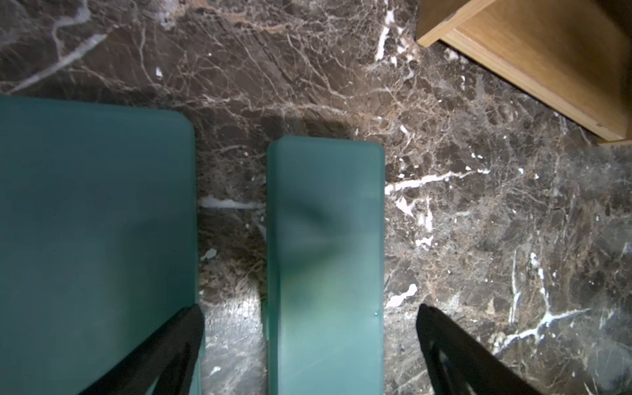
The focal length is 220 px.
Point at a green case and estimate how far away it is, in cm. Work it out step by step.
Pixel: (326, 174)
Edge pixels: (268, 265), (382, 266)
Span in the image = √((382 − 268)² + (266 − 265)²) = 114 px
True span ≈ 6.7 cm
Depth = focal length × true span / span in the image = 220 × 6.7 / 114 = 12.9 cm
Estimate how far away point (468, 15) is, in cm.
14.3
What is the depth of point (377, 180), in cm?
13.0
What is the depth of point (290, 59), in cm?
13.8
